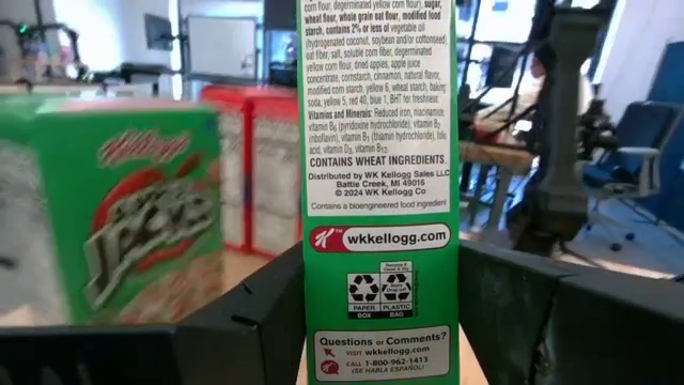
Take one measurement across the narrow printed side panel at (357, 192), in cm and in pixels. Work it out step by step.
True size: about 4.0 cm
Endpoints: (302, 194), (457, 190)
Apparent size = sqrt((457 - 302)^2 + (194 - 190)^2) = 155 px
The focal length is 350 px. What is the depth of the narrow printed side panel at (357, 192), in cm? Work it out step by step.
Distance from the camera = focal length * true size / apparent size = 350 * 4.0 / 155 = 9.0 cm
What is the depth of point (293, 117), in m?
0.22
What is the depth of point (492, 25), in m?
3.44
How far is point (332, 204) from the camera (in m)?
0.09
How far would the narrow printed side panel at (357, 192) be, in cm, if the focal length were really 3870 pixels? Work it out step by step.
Distance from the camera = focal length * true size / apparent size = 3870 * 4.0 / 155 = 99.9 cm
